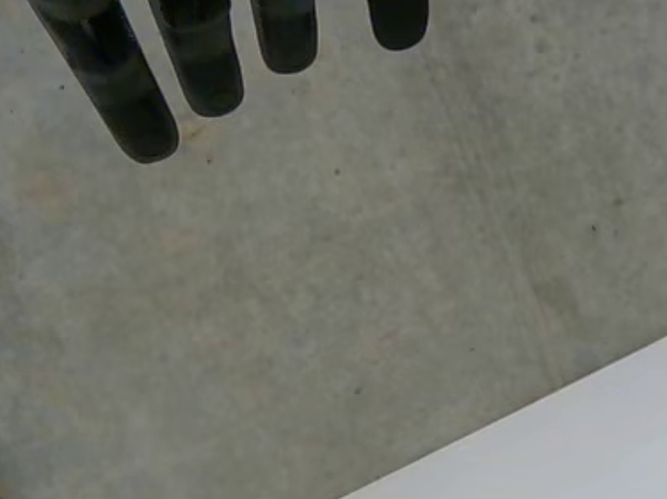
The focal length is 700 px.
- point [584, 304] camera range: 29.5 inches
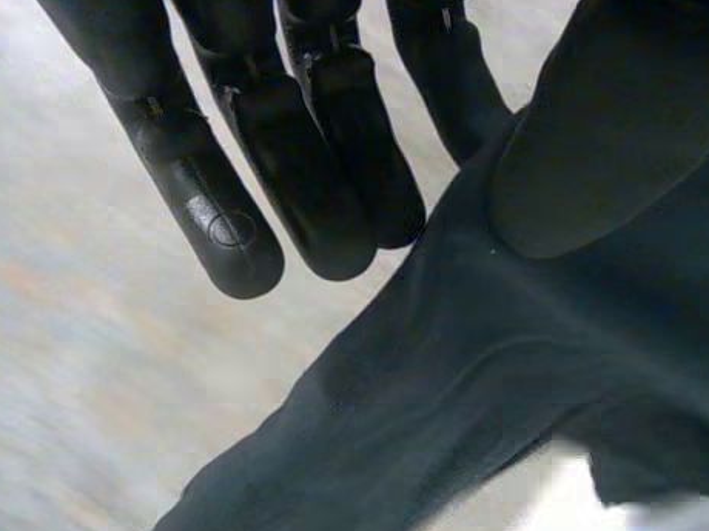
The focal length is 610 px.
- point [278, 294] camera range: 25.7 inches
